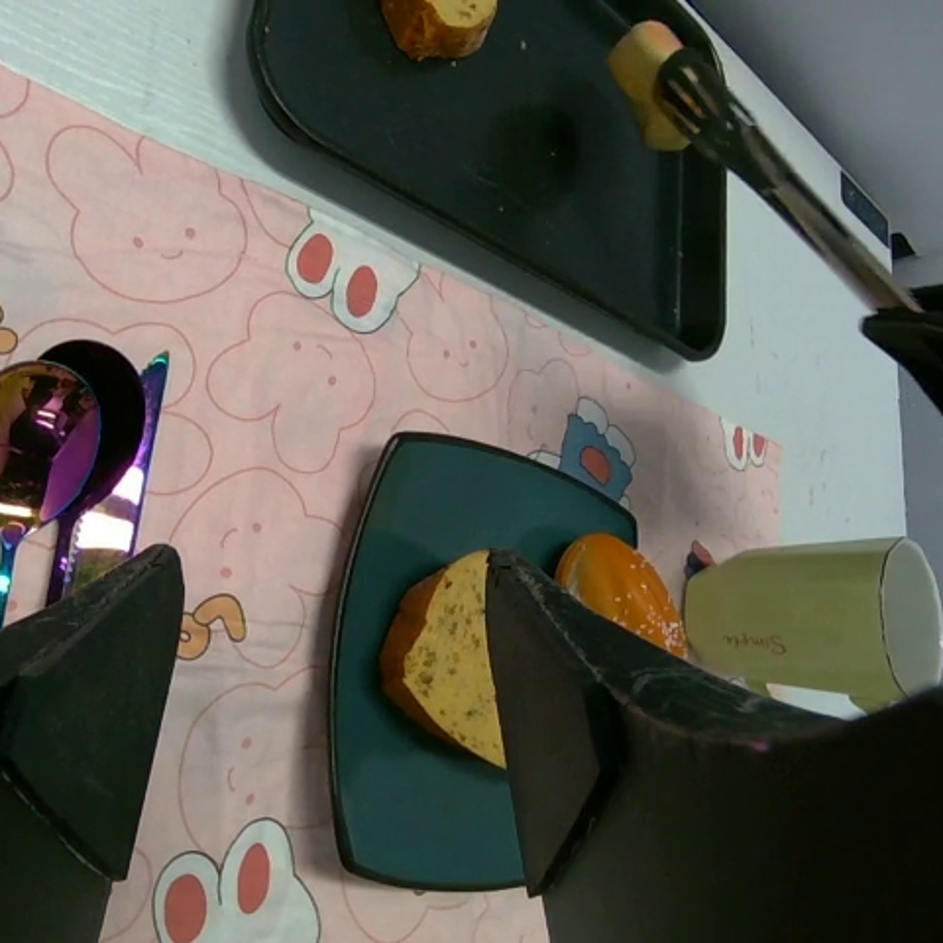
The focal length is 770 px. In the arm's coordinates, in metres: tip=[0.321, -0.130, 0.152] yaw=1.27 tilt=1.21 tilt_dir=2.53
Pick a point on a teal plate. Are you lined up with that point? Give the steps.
Teal plate: pixel (423, 810)
Going straight down, the gripper lands at: (88, 596)
Offset right in the picture ~ 0.133 m
Offset up in the picture ~ -0.079 m
Picture right, in the arm's axes = (cos(yaw), sin(yaw)) = (cos(1.27), sin(1.27)) = (0.296, 0.955)
Picture up, in the arm's axes = (-sin(yaw), cos(yaw)) = (-0.955, 0.296)
Move = offset right * picture right + offset up * picture up = 0.133 * (0.296, 0.955) + (-0.079) * (-0.955, 0.296) = (0.115, 0.104) m
Goal = tip + move = (0.321, -0.130) + (0.115, 0.104) = (0.436, -0.026) m
Length of the move = sqrt(0.115**2 + 0.104**2) = 0.155 m
Lined up (within 0.02 m)? 0.155 >= 0.02, so no
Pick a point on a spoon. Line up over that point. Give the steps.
Spoon: pixel (34, 423)
Going straight down, the gripper lands at: (88, 596)
Offset right in the picture ~ -0.030 m
Offset up in the picture ~ 0.046 m
Picture right, in the arm's axes = (cos(yaw), sin(yaw)) = (cos(1.27), sin(1.27)) = (0.296, 0.955)
Picture up, in the arm's axes = (-sin(yaw), cos(yaw)) = (-0.955, 0.296)
Move = offset right * picture right + offset up * picture up = -0.030 * (0.296, 0.955) + 0.046 * (-0.955, 0.296) = (-0.053, -0.015) m
Goal = tip + move = (0.321, -0.130) + (-0.053, -0.015) = (0.268, -0.145) m
Length of the move = sqrt((-0.053)**2 + (-0.015)**2) = 0.055 m
Lined up already (within 0.02 m)? 0.055 >= 0.02, so no
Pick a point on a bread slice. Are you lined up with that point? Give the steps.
Bread slice: pixel (419, 38)
Going straight down, the gripper lands at: (88, 596)
Offset right in the picture ~ 0.125 m
Offset up in the picture ~ 0.264 m
Picture right, in the arm's axes = (cos(yaw), sin(yaw)) = (cos(1.27), sin(1.27)) = (0.296, 0.955)
Picture up, in the arm's axes = (-sin(yaw), cos(yaw)) = (-0.955, 0.296)
Move = offset right * picture right + offset up * picture up = 0.125 * (0.296, 0.955) + 0.264 * (-0.955, 0.296) = (-0.215, 0.198) m
Goal = tip + move = (0.321, -0.130) + (-0.215, 0.198) = (0.106, 0.068) m
Length of the move = sqrt((-0.215)**2 + 0.198**2) = 0.292 m
Lined up (within 0.02 m)? 0.292 >= 0.02, so no
